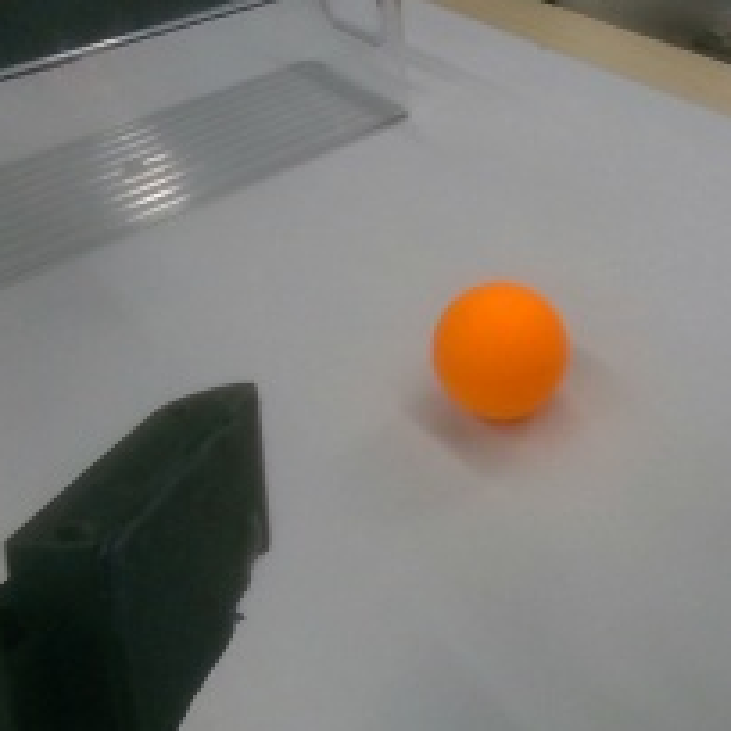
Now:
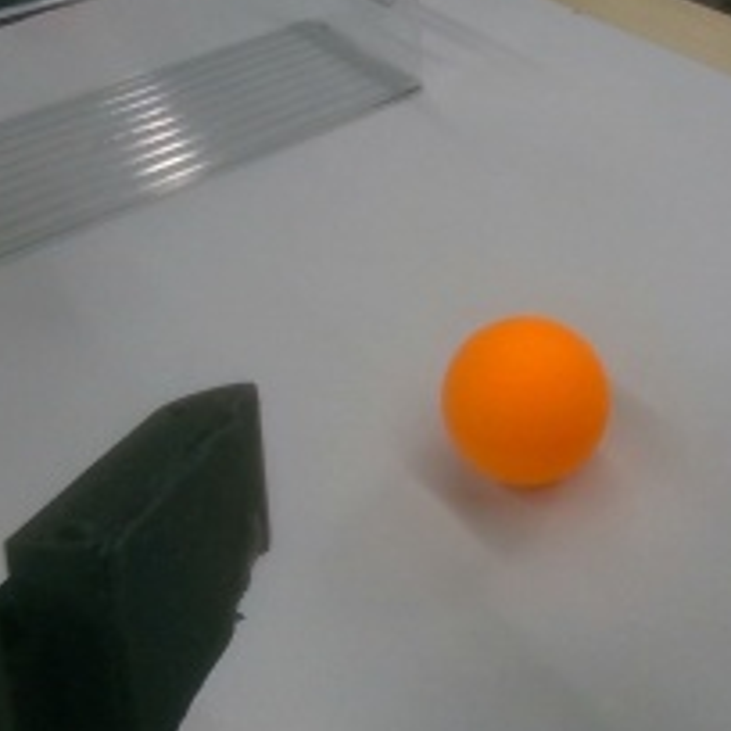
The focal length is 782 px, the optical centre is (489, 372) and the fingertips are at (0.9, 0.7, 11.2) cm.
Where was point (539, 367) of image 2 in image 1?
[514, 323]
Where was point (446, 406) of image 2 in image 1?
[436, 358]
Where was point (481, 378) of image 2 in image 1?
[466, 331]
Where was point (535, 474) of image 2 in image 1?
[514, 412]
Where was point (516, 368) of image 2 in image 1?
[495, 323]
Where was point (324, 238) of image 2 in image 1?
[326, 239]
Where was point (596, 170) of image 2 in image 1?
[564, 179]
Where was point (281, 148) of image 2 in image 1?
[287, 168]
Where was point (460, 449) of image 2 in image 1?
[449, 393]
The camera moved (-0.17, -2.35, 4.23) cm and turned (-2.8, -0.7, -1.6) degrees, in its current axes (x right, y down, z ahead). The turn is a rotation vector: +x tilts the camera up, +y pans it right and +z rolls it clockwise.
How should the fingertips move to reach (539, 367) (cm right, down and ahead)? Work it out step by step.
Same point in image 1: (514, 323)
Lens distortion: small
Without the rotation = (514, 323) rotated by (2.8, 0.7, 1.6) degrees = (526, 285)
Shift in y = 285 − 367 = -82 px
Pixels from centre = 285 − 372 = -87 px
Depth = (focal length × move down − pixels from centre × move ahead) ÷ shift = (782 × (-2.35) − (-87) × 4.23) ÷ (-82) = (-1837.7 − (-368.01)) ÷ (-82) = -1469.69 ÷ (-82) = 17.9 cm
Right of the camera = (x − centre x) × depth ÷ focal length = (539 − 489) × 17.9 ÷ 782 = 1.1 cm
Down from the camera = (y − centre y) × depth ÷ focal length = (367 − 372) × 17.9 ÷ 782 = -0.1 cm
Offset = (right, down, depth) − fingertips = (1.1, -0.1, 17.9) − (0.9, 0.7, 11.2) = (0.2, -0.8, 6.7) cm
Is that point where the fingertips would close? no
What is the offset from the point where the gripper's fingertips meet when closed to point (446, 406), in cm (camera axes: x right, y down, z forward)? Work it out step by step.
Same point in image 1: (436, 358)
Lens distortion: small
Without the rotation = (436, 358) rotated by (2.8, 0.7, 1.6) degrees = (446, 318)
Shift in y = 318 − 406 = -88 px
Pixels from centre = 318 − 372 = -54 px
Depth = (focal length × move down − pixels from centre × move ahead) ÷ shift = (782 × (-2.35) − (-54) × 4.23) ÷ (-88) = (-1837.7 − (-228.42)) ÷ (-88) = -1609.28 ÷ (-88) = 18.3 cm
Right of the camera = (x − centre x) × depth ÷ focal length = (446 − 489) × 18.3 ÷ 782 = -1.0 cm
Down from the camera = (y − centre y) × depth ÷ focal length = (406 − 372) × 18.3 ÷ 782 = 0.8 cm
Offset = (right, down, depth) − fingertips = (-1.0, 0.8, 18.3) − (0.9, 0.7, 11.2) = (-1.9, 0.1, 7.1) cm
Is that point where the fingertips would close? no
